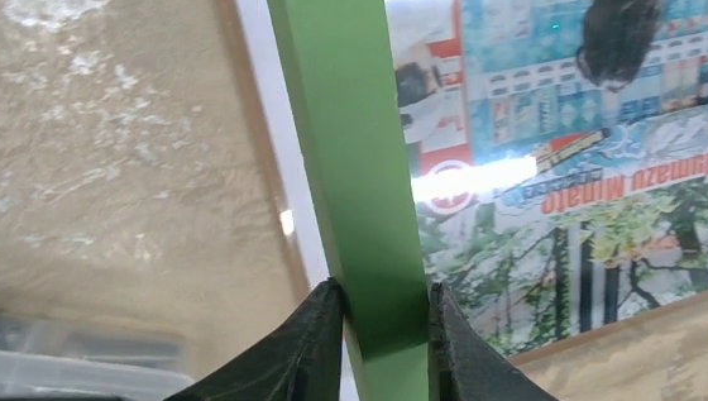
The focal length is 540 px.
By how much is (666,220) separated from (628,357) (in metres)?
0.103

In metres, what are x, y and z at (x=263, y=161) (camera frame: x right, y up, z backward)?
(-0.039, 0.017, -0.244)

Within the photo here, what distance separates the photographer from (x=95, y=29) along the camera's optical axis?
21.2cm

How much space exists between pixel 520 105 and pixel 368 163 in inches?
5.96

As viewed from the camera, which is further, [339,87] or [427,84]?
[427,84]

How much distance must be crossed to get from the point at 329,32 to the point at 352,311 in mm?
68

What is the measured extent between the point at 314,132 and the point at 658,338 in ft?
1.066

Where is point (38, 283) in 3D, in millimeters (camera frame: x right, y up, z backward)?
(-133, -36, -246)

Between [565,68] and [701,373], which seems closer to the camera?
[565,68]

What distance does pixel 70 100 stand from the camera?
220 millimetres

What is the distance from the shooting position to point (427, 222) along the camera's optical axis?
0.877ft

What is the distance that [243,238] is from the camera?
25.6cm

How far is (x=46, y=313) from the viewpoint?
0.825 feet

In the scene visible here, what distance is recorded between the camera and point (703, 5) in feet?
0.825

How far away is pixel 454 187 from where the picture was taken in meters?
0.263

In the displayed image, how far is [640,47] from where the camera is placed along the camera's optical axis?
253 mm

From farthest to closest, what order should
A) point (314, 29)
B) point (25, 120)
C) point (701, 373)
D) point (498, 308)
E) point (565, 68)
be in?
point (701, 373) → point (498, 308) → point (565, 68) → point (25, 120) → point (314, 29)

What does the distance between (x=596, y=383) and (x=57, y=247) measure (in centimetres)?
32.0

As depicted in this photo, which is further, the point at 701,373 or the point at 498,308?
the point at 701,373

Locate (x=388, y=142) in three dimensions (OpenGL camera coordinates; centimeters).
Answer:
(0.8, 1.4, -12.7)

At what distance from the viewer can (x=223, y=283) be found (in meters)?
0.263

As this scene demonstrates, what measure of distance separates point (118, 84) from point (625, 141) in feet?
0.786

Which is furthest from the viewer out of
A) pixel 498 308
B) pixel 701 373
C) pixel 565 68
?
pixel 701 373
